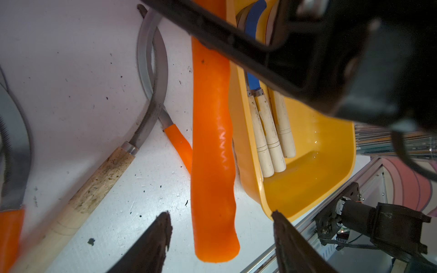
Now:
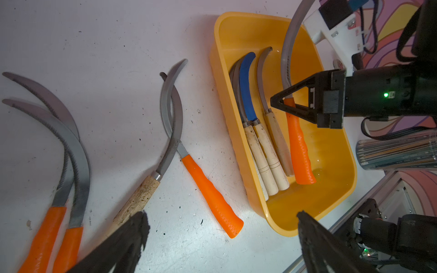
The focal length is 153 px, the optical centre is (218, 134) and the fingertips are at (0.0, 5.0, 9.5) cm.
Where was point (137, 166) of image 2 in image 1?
[102, 134]
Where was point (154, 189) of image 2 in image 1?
[126, 165]
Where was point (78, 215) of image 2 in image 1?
[14, 195]
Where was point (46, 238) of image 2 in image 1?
out of view
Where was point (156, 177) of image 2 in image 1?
[130, 150]
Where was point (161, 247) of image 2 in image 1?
[136, 230]
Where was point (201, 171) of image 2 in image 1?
[189, 146]
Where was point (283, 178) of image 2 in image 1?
[281, 159]
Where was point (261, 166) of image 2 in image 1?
[259, 145]
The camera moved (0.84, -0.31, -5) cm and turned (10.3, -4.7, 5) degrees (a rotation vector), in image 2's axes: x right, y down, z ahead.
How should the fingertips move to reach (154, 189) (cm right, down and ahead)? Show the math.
In image 1: (126, 165)
Lens distortion: small
With the camera's turn undone = (126, 165) rotated by (-10.3, 4.7, -5) degrees = (142, 201)
Parallax in x = 142 − 154 = -12 px
Pixels from centre = 142 − 218 = -76 px
Depth = (focal length × move right − pixels from centre × move ahead) / parallax = (153 × 0.84 − (-76) × (-5)) / (-12) = (128.52 − 380) / (-12) = -251.48 / (-12) = 21.0 cm
Right of the camera ≈ -8.8 cm
Down from the camera ≈ 7.1 cm
From the fingertips = (right, down, depth) − fingertips = (-8.8, 7.1, 21.0) − (0.0, 5.0, 9.5) = (-8.8, 2.1, 11.5) cm
If I closed now, would that point be between the fingertips? no
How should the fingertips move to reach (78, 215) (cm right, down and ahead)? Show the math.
In image 1: (14, 195)
Lens distortion: small
With the camera's turn undone = (14, 195) rotated by (-10.3, 4.7, -5) degrees = (35, 239)
Parallax in x = 35 − 78 = -43 px
Pixels from centre = 35 − 218 = -183 px
Depth = (focal length × move right − pixels from centre × move ahead) / parallax = (153 × 0.84 − (-183) × (-5)) / (-43) = (128.52 − 915) / (-43) = -786.48 / (-43) = 18.3 cm
Right of the camera ≈ -16.9 cm
Down from the camera ≈ 9.2 cm
From the fingertips = (right, down, depth) − fingertips = (-16.9, 9.2, 18.3) − (0.0, 5.0, 9.5) = (-16.9, 4.2, 8.8) cm
If I closed now, would that point be between the fingertips? no
